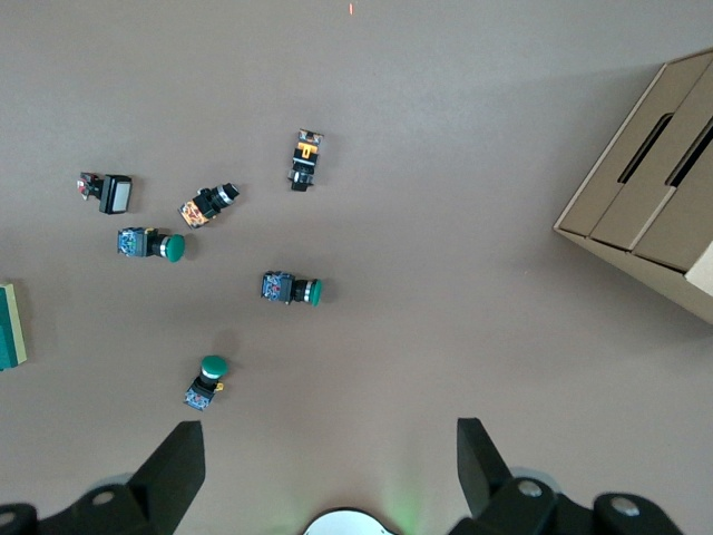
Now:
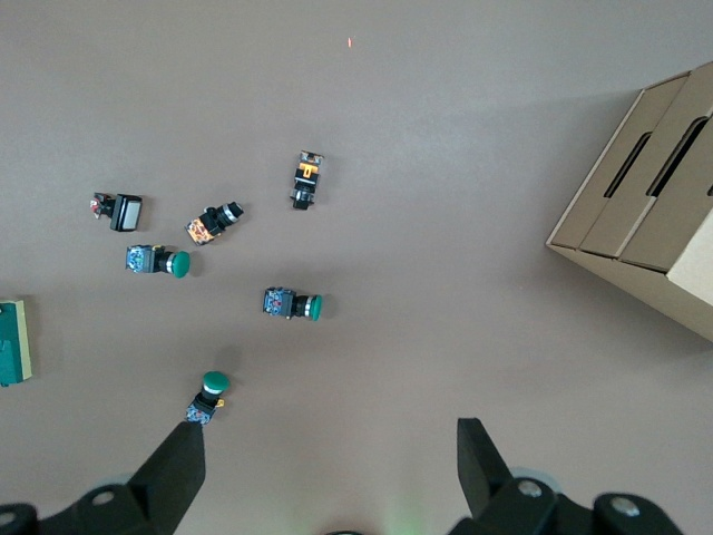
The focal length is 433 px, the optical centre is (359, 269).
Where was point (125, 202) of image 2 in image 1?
[114, 183]
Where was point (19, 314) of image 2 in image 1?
[9, 298]
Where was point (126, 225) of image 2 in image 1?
[116, 207]
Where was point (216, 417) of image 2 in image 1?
[216, 400]
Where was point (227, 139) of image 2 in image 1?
[220, 116]
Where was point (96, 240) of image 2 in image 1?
[85, 222]
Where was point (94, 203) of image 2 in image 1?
[80, 183]
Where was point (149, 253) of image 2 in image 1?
[142, 237]
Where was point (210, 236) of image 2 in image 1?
[204, 219]
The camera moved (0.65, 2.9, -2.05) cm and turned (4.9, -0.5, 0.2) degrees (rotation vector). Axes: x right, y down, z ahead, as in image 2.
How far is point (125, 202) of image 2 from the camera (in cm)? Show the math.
In image 1: (114, 183)
Lens distortion: small
With the camera's turn undone = (114, 183) rotated by (-4.9, 0.5, -0.2) degrees = (122, 222)
Disparity in y = 222 - 202 = 20 px
Pixels from centre = 222 - 269 = -47 px
Depth = (focal length · move down - pixels from centre · move ahead) / disparity = (433 · 2.9 - (-47) · (-2.05)) / 20 = (1255.7 - 96.35) / 20 = 1159.35 / 20 = 58.0 cm
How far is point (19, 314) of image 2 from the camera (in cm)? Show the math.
In image 1: (9, 298)
Lens distortion: small
With the camera's turn undone = (9, 298) rotated by (-4.9, 0.5, -0.2) degrees = (12, 336)
Disparity in y = 336 - 314 = 22 px
Pixels from centre = 336 - 269 = 67 px
Depth = (focal length · move down - pixels from centre · move ahead) / disparity = (433 · 2.9 - 67 · (-2.05)) / 22 = (1255.7 - (-137.35)) / 22 = 1393.05 / 22 = 63.3 cm
